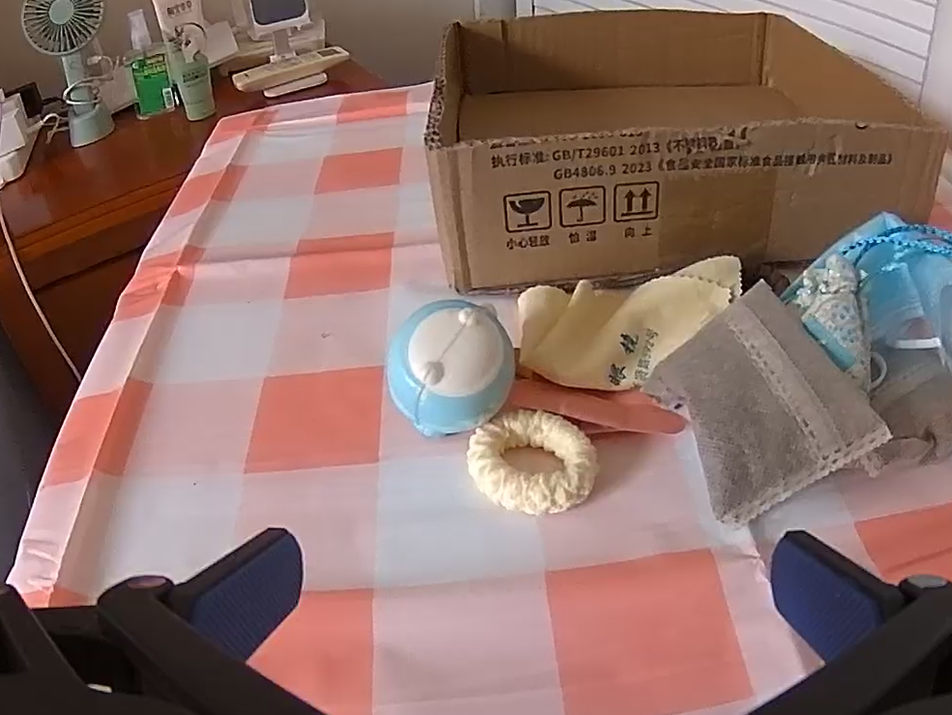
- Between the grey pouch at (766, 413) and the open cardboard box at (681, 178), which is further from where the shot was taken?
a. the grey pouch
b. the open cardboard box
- b.
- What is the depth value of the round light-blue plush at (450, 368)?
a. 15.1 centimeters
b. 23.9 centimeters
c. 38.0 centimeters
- b.
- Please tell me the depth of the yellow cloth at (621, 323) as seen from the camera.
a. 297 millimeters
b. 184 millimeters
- a.
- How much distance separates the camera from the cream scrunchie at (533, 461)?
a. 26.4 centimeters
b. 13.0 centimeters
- a.
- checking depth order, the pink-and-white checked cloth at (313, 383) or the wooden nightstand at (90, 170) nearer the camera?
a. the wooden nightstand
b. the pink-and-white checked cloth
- b.
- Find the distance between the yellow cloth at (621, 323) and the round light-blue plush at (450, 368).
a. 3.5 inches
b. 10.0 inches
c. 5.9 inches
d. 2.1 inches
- a.
